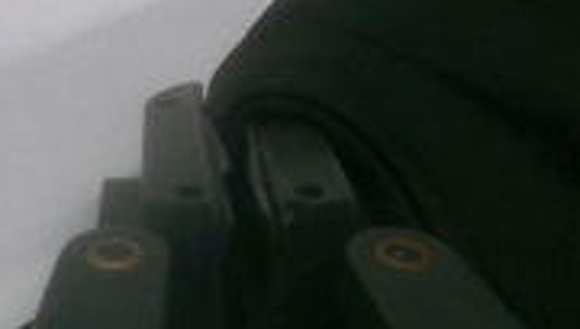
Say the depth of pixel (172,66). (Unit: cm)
Around 12.9 cm.

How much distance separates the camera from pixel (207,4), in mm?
Looks like 137 mm.

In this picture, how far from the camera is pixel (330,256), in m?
I'd estimate 0.082 m.

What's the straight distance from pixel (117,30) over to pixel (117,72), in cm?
Approximately 0.8 cm.

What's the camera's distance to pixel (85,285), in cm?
Somewhere near 6.6 cm.

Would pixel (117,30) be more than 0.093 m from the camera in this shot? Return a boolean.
True

